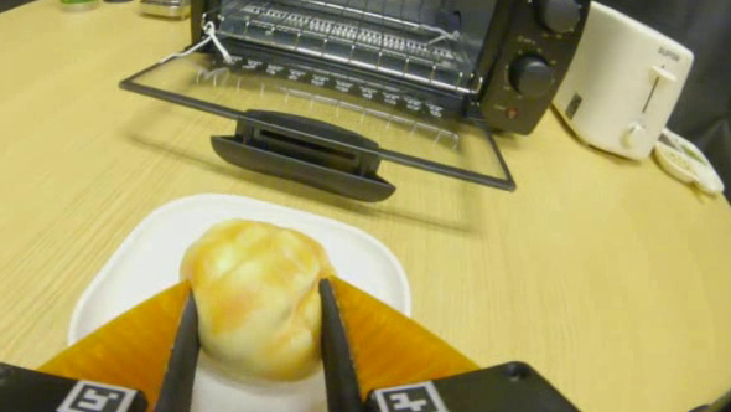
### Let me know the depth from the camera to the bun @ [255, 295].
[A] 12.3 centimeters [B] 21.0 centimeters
A

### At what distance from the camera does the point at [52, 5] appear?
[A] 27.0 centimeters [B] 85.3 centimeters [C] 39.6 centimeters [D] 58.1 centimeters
C

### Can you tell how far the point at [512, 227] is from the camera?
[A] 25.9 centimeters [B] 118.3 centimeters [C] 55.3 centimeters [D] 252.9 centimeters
A

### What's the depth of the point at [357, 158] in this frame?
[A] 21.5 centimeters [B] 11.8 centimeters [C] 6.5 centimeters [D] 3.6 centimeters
A

